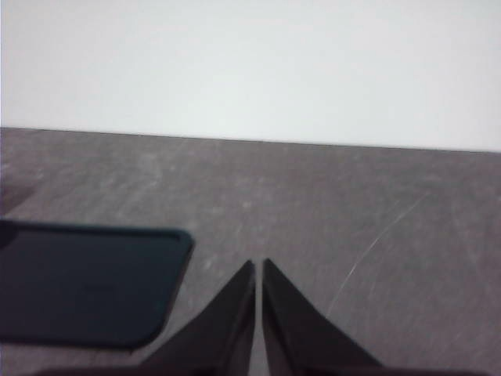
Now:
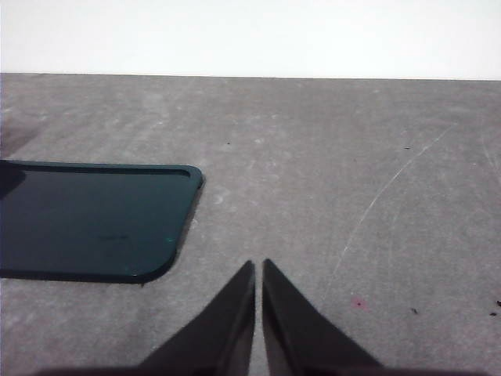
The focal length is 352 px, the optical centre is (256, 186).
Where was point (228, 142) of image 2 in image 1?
[218, 205]
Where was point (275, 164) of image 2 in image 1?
[261, 228]
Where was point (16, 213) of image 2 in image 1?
[10, 275]
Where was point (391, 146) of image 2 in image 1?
[370, 213]
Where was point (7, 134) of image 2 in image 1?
[4, 191]
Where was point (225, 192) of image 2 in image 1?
[213, 256]
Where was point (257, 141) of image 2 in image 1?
[244, 205]
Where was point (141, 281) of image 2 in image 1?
[129, 349]
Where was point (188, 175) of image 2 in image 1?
[178, 239]
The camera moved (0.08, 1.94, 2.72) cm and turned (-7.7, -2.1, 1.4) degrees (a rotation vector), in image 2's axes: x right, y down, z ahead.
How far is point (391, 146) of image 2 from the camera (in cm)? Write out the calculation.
In image 1: (370, 213)
Lens distortion: small
With the camera's turn undone = (370, 213) rotated by (7.7, 2.1, -1.4) degrees = (384, 163)
Disparity in y = 163 - 146 = 17 px
Pixels from centre = 163 - 186 = -23 px
Depth = (focal length · move down - pixels from centre · move ahead) / disparity = (352 · 1.94 - (-23) · 2.72) / 17 = (682.88 - (-62.56)) / 17 = 745.44 / 17 = 43.8 cm
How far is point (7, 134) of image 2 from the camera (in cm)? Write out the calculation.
In image 1: (4, 191)
Lens distortion: small
With the camera's turn undone = (4, 191) rotated by (7.7, 2.1, -1.4) degrees = (21, 150)
Disparity in y = 150 - 134 = 16 px
Pixels from centre = 150 - 186 = -36 px
Depth = (focal length · move down - pixels from centre · move ahead) / disparity = (352 · 1.94 - (-36) · 2.72) / 16 = (682.88 - (-97.92)) / 16 = 780.8 / 16 = 48.8 cm
